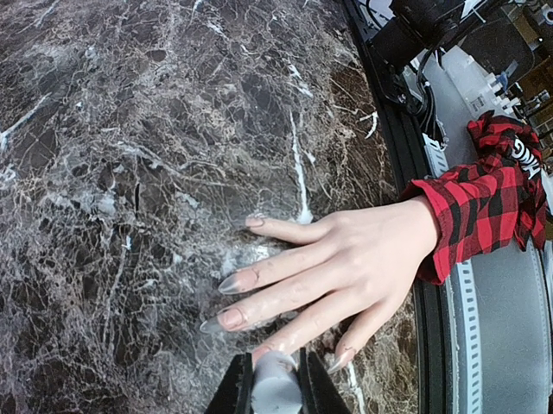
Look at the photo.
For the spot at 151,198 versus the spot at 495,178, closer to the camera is the spot at 151,198.
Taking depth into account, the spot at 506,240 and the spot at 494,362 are 17.9 cm apart.
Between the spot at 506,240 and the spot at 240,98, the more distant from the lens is the spot at 506,240.
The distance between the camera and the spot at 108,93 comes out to 17.8 cm.
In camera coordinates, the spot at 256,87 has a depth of 24.1 cm.
